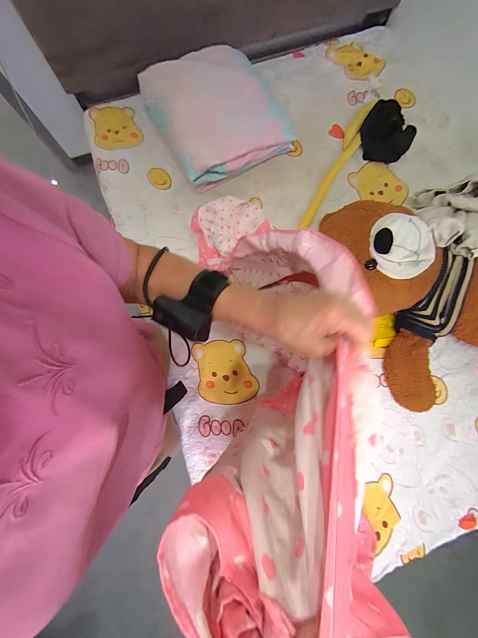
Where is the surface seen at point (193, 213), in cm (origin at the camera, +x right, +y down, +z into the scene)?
(-17.9, -41.1, 91.6)

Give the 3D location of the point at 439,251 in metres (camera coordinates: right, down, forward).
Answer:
(0.637, -0.213, 0.750)

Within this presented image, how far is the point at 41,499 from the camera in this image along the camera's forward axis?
0.560ft

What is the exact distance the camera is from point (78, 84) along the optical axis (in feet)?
3.271

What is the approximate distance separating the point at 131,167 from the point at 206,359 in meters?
0.862

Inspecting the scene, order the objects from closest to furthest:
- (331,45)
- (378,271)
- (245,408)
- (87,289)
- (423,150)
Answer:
1. (87,289)
2. (378,271)
3. (245,408)
4. (423,150)
5. (331,45)

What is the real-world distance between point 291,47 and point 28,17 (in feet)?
3.448

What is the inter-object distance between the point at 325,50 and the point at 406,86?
1.316 feet

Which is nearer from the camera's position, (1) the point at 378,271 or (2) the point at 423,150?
(1) the point at 378,271

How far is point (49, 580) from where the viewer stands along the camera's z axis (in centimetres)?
16.2

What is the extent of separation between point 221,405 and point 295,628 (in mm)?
696

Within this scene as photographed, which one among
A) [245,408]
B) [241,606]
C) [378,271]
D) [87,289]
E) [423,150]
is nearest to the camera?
[241,606]

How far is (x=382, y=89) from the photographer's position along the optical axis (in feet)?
3.375

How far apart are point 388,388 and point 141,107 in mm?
1459

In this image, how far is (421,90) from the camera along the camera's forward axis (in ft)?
3.301

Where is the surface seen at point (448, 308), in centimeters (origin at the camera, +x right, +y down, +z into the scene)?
(66.8, -3.3, 75.0)

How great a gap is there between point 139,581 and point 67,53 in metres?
1.717

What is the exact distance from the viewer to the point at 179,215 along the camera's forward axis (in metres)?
0.944

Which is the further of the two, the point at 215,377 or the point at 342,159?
the point at 342,159

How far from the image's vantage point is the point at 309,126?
1.068 m

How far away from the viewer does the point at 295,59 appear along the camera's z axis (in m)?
1.082

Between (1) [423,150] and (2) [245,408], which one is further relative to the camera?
(1) [423,150]

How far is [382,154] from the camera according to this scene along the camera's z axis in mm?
990
